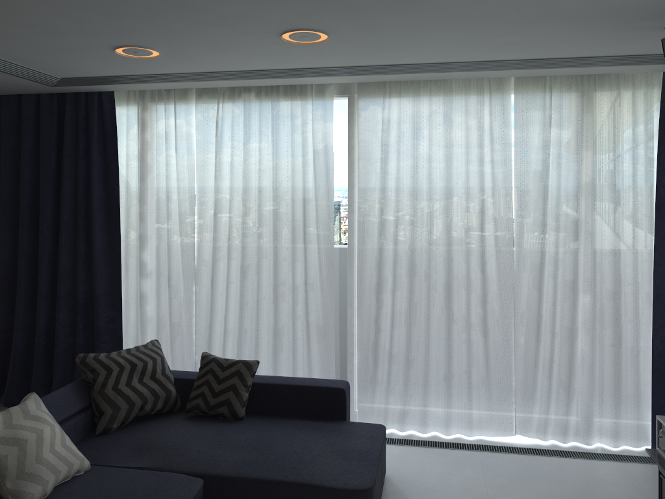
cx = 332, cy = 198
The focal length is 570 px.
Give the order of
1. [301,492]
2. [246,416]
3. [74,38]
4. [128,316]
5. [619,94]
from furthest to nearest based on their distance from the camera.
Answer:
[128,316] → [619,94] → [246,416] → [74,38] → [301,492]

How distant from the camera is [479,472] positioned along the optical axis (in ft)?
11.7

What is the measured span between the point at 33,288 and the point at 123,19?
293cm

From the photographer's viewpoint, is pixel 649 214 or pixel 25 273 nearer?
pixel 649 214

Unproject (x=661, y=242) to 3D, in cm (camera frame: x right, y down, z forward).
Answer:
(221, 30, 386)

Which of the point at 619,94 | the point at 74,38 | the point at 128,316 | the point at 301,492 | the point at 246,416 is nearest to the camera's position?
the point at 301,492

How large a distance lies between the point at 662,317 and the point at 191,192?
3494 mm

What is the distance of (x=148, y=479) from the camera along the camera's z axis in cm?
284

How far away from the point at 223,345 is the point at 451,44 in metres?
2.81

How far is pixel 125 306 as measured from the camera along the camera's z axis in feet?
15.1

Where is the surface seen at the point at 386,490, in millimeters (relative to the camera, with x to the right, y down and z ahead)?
(312, 1704, 3342)

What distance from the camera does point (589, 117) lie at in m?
3.98

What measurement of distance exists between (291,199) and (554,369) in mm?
2230

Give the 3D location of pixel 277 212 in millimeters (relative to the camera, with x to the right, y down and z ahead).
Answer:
(-417, 105, 4354)

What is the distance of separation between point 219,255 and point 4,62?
1950 millimetres

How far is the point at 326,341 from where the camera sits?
4.32 m

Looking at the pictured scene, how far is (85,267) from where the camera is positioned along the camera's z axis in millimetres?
4618

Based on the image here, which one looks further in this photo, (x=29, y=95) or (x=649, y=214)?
(x=29, y=95)

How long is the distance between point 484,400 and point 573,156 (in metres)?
1.82

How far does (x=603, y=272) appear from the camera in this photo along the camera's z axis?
397 centimetres

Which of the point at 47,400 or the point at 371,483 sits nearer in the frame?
the point at 371,483

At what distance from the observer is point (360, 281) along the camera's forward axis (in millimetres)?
4222

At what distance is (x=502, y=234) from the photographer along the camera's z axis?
4.07 m
